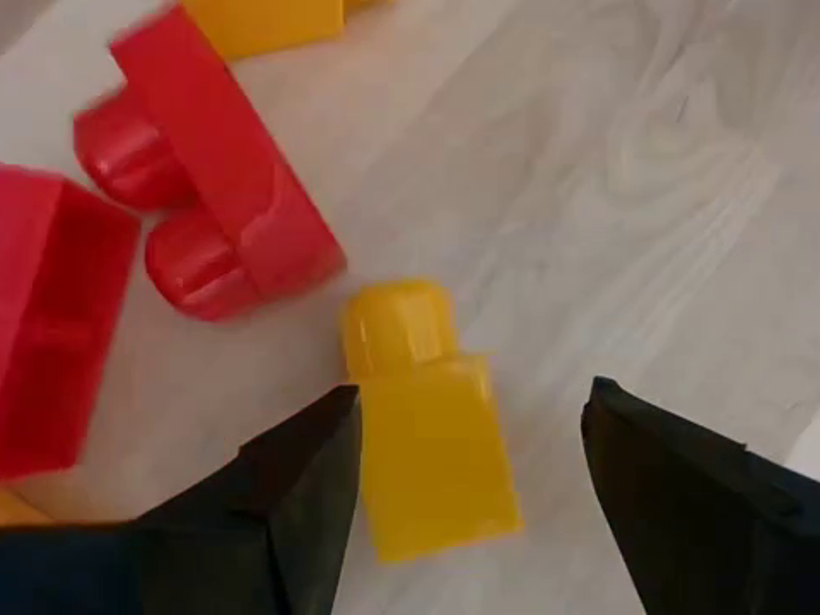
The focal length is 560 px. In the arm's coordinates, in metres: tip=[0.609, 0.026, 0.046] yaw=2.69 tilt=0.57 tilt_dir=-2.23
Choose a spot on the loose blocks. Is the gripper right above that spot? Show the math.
Loose blocks: pixel (415, 419)
Spot straight below the gripper: (465, 405)
Gap right in the image ≈ -0.011 m
Gap up in the image ≈ -0.003 m
Image right, in the arm's axes = (cos(yaw), sin(yaw)) = (cos(2.69), sin(2.69)) = (-0.900, 0.436)
Image up, in the arm's axes = (-sin(yaw), cos(yaw)) = (-0.436, -0.900)
Move = gap right × image right + gap up × image up = -0.011 × (-0.900, 0.436) + (-0.003) × (-0.436, -0.900) = (0.011, -0.002) m
Goal = tip + move = (0.609, 0.026) + (0.011, -0.002) = (0.620, 0.024) m
Distance to move = √(0.011² + (-0.002)²) = 0.011 m
Lined up (within 0.02 m)? 0.011 < 0.02, so yes
